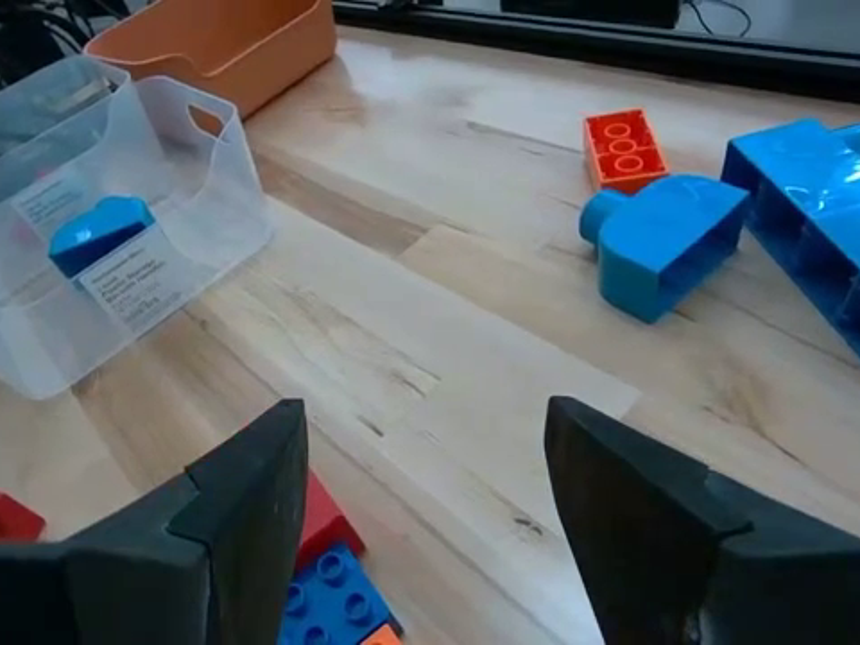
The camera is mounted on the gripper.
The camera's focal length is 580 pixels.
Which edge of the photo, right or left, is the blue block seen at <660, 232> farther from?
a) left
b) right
a

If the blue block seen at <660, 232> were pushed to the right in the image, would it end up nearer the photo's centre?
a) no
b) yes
a

